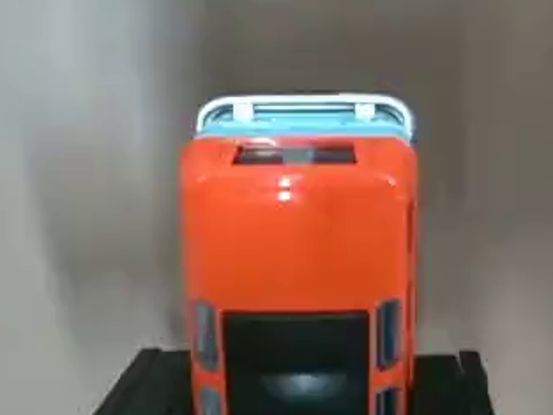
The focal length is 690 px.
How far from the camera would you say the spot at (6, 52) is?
About 15.9cm from the camera.
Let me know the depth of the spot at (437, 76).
It's about 15.6cm away.
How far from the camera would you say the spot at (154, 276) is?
17.9cm from the camera.
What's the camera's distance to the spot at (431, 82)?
It's 15.6cm away.
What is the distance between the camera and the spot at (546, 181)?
Depth: 16.3cm.
